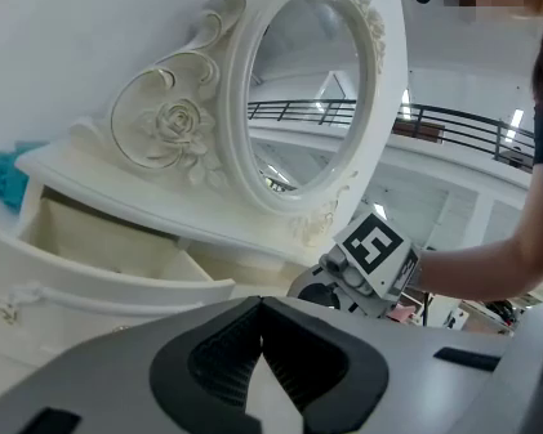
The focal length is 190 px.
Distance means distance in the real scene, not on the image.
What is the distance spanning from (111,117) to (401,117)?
14.115 ft

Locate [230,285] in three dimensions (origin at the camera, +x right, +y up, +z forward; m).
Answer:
(-0.034, -0.058, 0.158)

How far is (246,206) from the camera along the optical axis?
39.6cm

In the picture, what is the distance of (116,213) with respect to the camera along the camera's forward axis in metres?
0.127

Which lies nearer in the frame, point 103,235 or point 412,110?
point 103,235

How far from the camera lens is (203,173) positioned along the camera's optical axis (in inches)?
11.95

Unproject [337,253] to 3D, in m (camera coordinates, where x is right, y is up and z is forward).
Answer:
(0.079, -0.044, 0.228)

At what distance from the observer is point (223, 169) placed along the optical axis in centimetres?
32.6

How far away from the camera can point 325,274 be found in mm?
250

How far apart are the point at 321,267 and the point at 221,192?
0.697 feet

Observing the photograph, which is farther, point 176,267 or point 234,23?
point 234,23

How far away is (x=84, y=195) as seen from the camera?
0.107 m

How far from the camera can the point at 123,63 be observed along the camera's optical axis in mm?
182

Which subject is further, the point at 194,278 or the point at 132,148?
the point at 132,148

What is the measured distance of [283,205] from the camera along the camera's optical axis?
17.95 inches

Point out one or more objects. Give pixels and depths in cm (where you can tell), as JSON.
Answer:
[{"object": "oval mirror", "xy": [315, 88]}, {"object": "drawer", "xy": [101, 247], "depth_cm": 15.1}]

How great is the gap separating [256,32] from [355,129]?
1.603 feet

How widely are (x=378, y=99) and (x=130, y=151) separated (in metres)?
0.769
